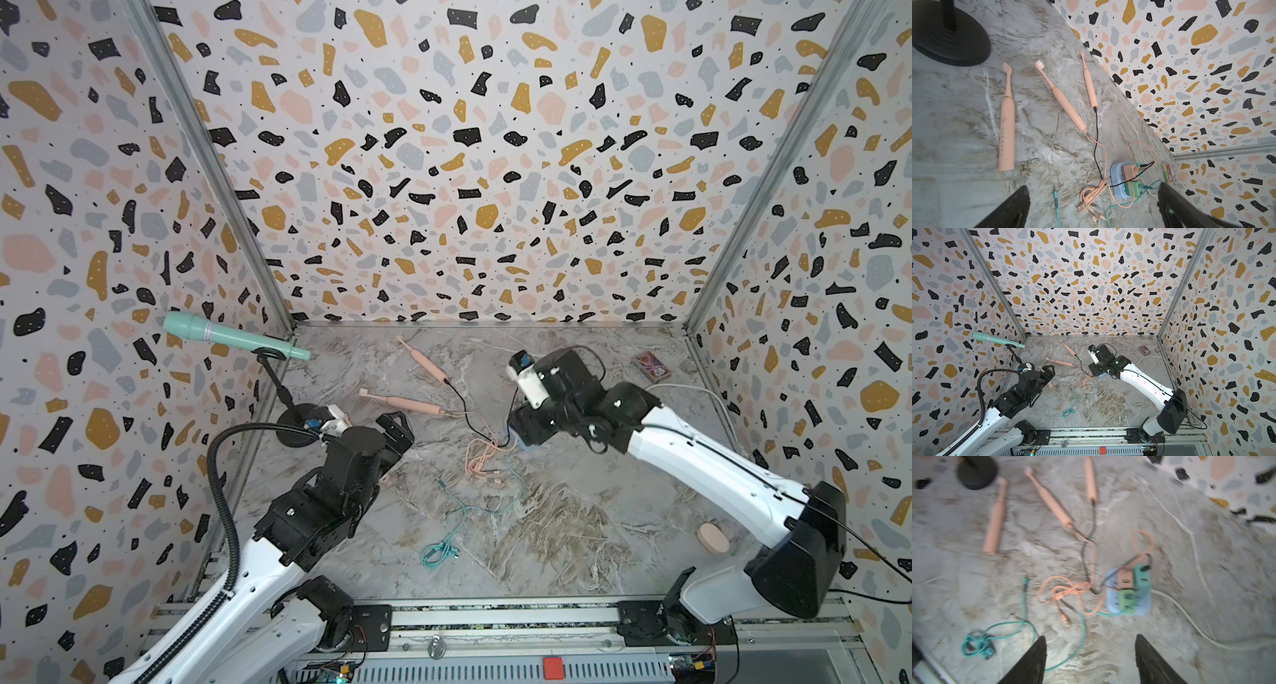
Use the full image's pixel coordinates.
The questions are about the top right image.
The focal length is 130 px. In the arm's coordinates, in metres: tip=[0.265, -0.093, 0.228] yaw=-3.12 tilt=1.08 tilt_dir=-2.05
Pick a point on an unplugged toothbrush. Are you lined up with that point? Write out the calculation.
Unplugged toothbrush: at (1006, 122)
Where the gripper would land if lowered straight down: (1015, 183)
Offset right in the image ≈ -0.041 m
Offset up in the image ≈ 0.100 m
Image right, in the arm's axes = (cos(yaw), sin(yaw)) = (cos(-3.12), sin(-3.12)) = (-1.000, -0.022)
Image up, in the arm's axes = (-sin(yaw), cos(yaw)) = (0.022, -1.000)
Move = offset right × image right + offset up × image up = -0.041 × (-1.000, -0.022) + 0.100 × (0.022, -1.000) = (0.043, -0.099) m
Goal = tip + move = (0.265, -0.093) + (0.043, -0.099) = (0.308, -0.192) m
Length of the move = √(0.043² + (-0.099)²) = 0.108 m
Lined up (within 0.02 m)? 0.108 ≥ 0.02, so no
